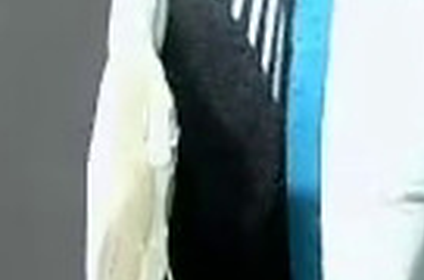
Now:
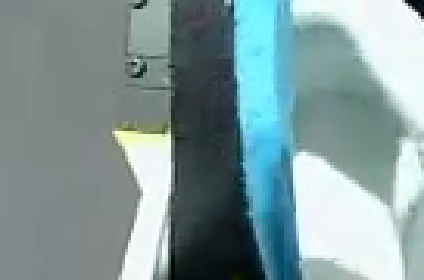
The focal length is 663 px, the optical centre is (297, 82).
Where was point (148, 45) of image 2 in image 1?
out of view
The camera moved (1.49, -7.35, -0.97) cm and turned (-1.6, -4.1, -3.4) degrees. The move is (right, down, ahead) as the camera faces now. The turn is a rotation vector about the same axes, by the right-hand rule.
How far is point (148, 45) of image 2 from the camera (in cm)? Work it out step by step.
In image 1: out of view, so can't triangulate
Depth by eye ≈ 19.0 cm
